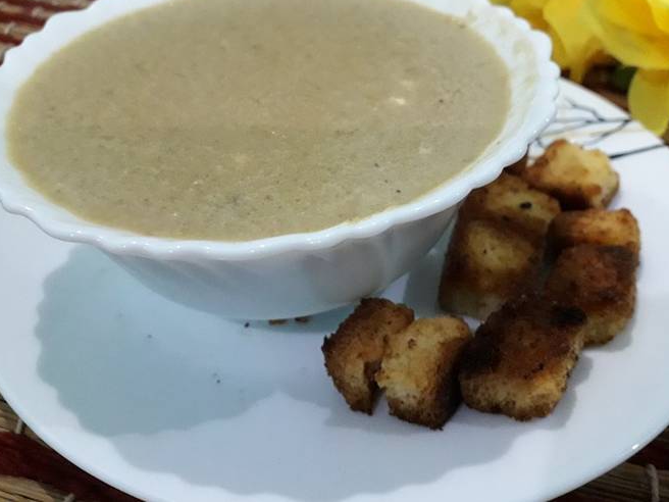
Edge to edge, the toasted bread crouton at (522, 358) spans 20 millimetres.
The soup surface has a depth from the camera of 261 millimetres.
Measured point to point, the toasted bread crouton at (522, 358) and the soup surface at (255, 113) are 76 millimetres apart.
